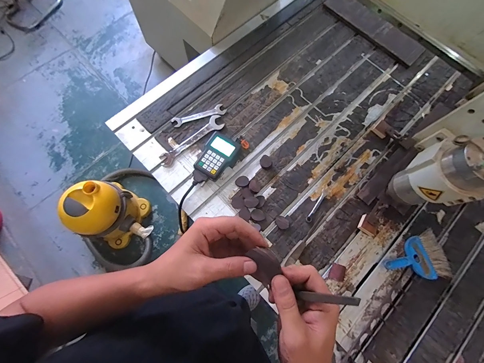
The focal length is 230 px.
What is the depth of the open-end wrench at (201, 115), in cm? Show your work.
Edges: (174, 125), (226, 109)
Real span parallel to the image plane ≈ 19.2 cm
Span in pixels = √((226 − 174)² + (125 − 109)²) = 54 px
Distance = focal length × real span ÷ span in pixels = 230 × 19.2 ÷ 54 = 81.8 cm
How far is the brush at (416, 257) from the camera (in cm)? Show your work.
Edges: (384, 264), (449, 264)
Real span parallel to the image plane ≈ 19.7 cm
Span in pixels = 449 − 384 = 65 px
Distance = focal length × real span ÷ span in pixels = 230 × 19.7 ÷ 65 = 69.7 cm
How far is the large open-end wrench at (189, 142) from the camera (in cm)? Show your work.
Edges: (160, 160), (220, 117)
Real span parallel to the image plane ≈ 25.2 cm
Span in pixels = √((220 − 160)² + (160 − 117)²) = 74 px
Distance = focal length × real span ÷ span in pixels = 230 × 25.2 ÷ 74 = 78.3 cm
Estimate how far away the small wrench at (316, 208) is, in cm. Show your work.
Edges: (325, 190), (306, 222)
Real span parallel to the image plane ≈ 11.8 cm
Span in pixels = √((325 − 306)² + (222 − 190)²) = 37 px
Distance = focal length × real span ÷ span in pixels = 230 × 11.8 ÷ 37 = 73.4 cm
